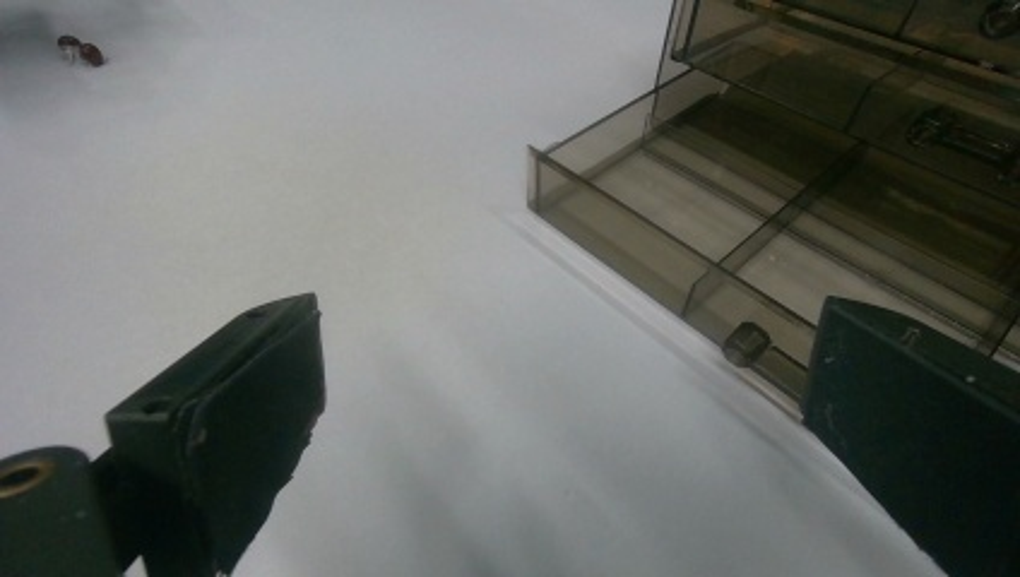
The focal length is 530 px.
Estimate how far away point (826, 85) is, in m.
0.184
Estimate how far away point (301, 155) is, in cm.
24.3
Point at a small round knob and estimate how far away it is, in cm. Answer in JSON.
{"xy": [746, 342], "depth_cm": 15.2}
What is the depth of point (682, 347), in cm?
17.0
